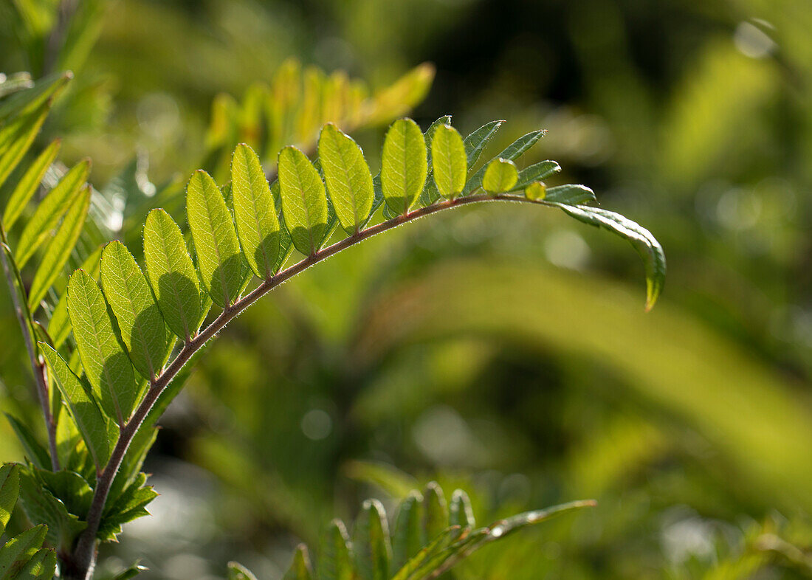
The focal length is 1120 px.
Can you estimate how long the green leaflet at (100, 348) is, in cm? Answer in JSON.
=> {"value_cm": 2.1}
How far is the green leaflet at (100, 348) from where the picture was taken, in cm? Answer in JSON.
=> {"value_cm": 14.8}
